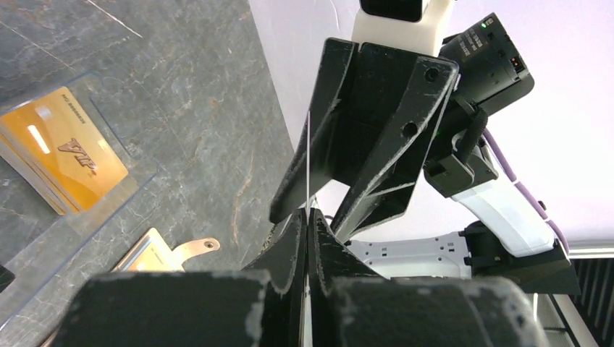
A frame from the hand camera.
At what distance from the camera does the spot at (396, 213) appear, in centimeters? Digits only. 20.8
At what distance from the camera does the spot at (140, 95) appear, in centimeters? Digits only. 34.8
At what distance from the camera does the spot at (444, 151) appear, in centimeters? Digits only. 28.3
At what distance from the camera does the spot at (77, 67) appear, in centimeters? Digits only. 28.4
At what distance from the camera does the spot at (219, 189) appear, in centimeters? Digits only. 46.8
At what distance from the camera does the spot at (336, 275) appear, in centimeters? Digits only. 7.3
